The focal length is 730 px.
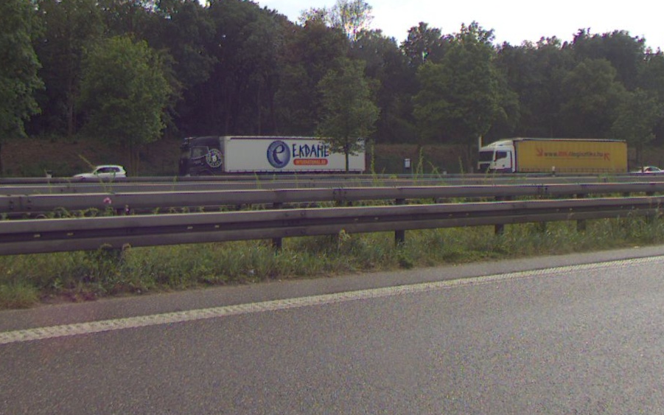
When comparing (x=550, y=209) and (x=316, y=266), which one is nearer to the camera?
(x=316, y=266)

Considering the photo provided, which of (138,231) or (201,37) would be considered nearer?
(138,231)

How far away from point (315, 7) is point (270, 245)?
73.5 meters

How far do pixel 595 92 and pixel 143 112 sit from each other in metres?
59.9

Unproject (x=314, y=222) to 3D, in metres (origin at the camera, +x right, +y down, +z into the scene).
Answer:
(-0.23, 0.16, 8.67)

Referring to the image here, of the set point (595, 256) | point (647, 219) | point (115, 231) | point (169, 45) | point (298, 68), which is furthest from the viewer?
point (169, 45)

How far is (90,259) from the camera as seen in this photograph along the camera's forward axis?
7091 mm

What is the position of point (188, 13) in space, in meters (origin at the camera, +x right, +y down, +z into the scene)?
(-14.62, -18.91, 71.60)

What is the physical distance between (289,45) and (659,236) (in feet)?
207

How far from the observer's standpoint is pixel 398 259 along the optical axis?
29.7 feet

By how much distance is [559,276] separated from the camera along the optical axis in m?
8.78

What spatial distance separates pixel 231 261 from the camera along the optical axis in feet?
25.5

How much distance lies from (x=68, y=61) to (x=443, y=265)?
222ft

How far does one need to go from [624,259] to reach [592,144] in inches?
2845

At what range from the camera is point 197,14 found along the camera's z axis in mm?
73705

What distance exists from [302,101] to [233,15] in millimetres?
14526

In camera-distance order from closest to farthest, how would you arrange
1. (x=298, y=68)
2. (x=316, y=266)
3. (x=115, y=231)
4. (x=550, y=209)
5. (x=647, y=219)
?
(x=115, y=231)
(x=316, y=266)
(x=550, y=209)
(x=647, y=219)
(x=298, y=68)

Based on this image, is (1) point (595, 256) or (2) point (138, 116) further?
(2) point (138, 116)

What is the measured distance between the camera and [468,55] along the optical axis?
53.5 metres

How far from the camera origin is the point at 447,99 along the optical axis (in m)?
52.8

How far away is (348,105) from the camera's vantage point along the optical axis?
47813mm

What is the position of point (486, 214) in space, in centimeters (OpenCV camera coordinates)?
(211, 7, 1064)

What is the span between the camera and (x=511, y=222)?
12.2m
